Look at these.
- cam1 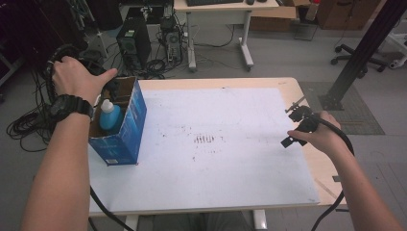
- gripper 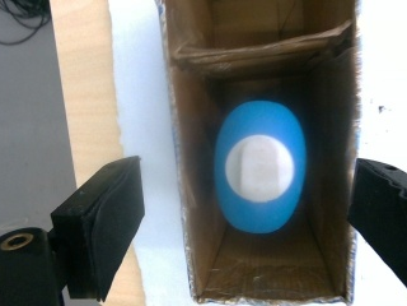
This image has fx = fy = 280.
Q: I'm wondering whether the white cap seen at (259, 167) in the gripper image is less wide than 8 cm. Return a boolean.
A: true
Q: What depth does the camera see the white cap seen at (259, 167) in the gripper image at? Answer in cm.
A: 14 cm
